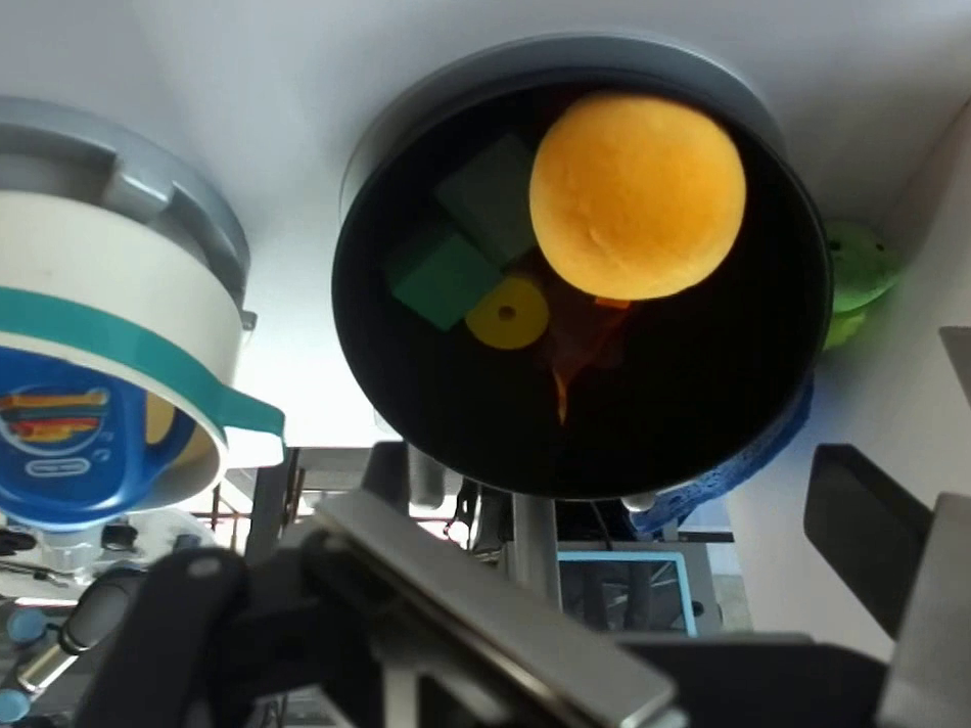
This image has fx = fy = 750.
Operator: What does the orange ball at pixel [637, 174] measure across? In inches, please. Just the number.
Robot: 2.4
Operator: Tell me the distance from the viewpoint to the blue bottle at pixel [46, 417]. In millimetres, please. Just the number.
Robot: 228
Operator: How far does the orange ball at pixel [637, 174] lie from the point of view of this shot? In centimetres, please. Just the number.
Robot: 20.7
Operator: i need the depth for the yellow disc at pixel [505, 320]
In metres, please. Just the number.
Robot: 0.307
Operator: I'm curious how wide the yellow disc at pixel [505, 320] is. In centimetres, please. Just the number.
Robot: 3.3
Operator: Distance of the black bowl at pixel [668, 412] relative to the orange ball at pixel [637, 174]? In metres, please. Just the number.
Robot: 0.125
